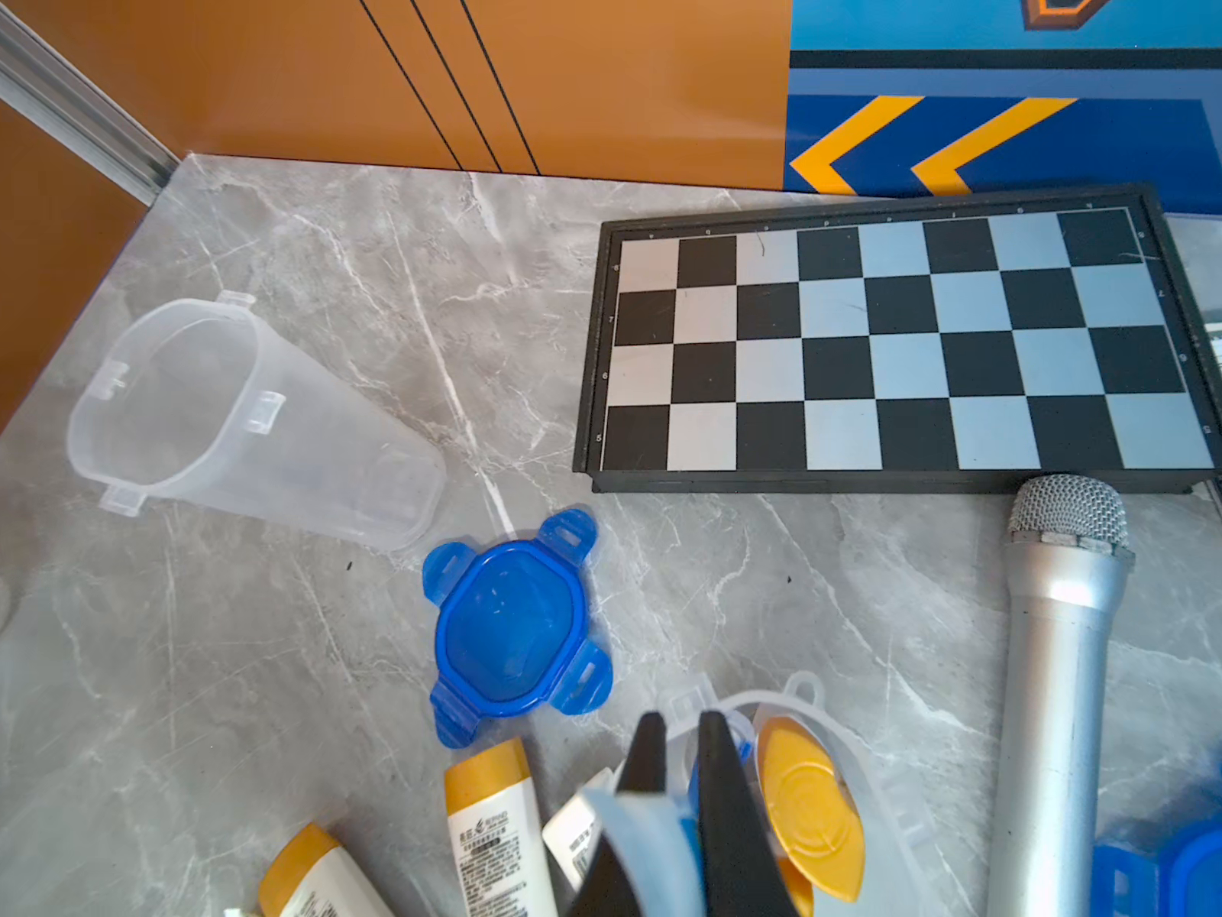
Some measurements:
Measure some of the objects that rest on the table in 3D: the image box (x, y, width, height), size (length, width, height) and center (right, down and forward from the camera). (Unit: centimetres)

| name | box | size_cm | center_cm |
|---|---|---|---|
| blue plastic lid | [423, 509, 189, 239] | [9.9, 9.8, 1.5] | [-5.2, 8.3, 29.3] |

